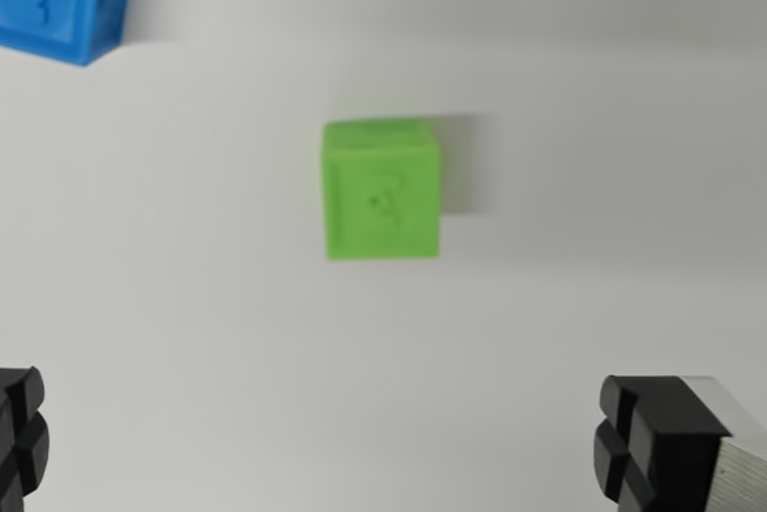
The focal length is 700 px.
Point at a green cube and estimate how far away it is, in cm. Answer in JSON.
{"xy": [382, 175], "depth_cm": 31.4}
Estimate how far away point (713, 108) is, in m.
0.350
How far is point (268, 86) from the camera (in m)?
0.352
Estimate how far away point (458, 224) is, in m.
0.375
